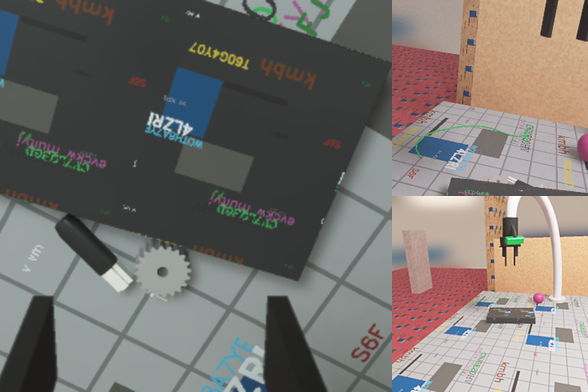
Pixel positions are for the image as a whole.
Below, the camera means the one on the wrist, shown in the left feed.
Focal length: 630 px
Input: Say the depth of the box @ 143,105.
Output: Looks like 31.0 cm.
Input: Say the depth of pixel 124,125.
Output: Looks like 31.3 cm.
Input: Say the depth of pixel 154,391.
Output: Looks like 40.1 cm.
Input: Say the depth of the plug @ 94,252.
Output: Looks like 35.4 cm.
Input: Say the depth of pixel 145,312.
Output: Looks like 38.2 cm.
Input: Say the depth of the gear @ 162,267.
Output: Looks like 37.1 cm.
